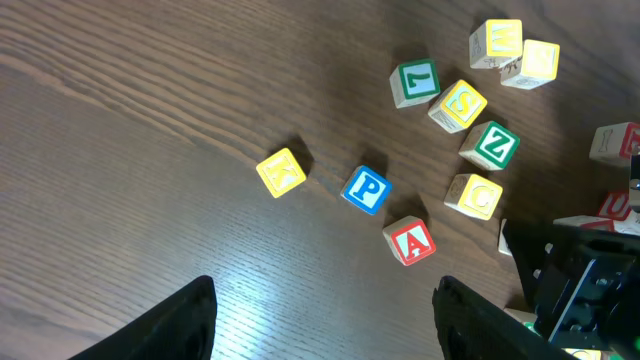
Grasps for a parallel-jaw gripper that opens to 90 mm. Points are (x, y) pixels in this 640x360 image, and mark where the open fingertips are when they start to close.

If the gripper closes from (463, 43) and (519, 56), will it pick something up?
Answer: No

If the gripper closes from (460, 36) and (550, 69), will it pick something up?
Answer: Yes

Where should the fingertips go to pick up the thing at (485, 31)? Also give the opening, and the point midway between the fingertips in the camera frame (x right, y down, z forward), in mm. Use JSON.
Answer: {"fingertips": [[490, 17], [505, 101]], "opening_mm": 76, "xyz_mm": [157, -108, 288]}

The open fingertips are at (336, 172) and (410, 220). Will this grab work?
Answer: No

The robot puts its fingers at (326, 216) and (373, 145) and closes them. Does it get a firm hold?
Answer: Yes

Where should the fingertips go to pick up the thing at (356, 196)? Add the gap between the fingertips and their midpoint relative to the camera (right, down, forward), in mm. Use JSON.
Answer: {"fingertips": [[337, 172], [388, 205]], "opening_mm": 53, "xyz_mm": [36, 8, 284]}

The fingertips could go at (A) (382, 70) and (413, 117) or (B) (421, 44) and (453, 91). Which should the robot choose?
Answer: A

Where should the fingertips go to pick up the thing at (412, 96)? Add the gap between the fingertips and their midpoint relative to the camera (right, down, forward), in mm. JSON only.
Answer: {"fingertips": [[391, 127], [426, 47]], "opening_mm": 78, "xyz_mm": [76, -82, 286]}

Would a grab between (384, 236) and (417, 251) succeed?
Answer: No

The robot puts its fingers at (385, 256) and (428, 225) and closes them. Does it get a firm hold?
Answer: Yes

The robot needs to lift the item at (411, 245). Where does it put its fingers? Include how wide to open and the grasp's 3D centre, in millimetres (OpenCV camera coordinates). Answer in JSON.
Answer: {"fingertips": [[378, 251], [430, 223]], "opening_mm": 52, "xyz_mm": [72, 50, 285]}

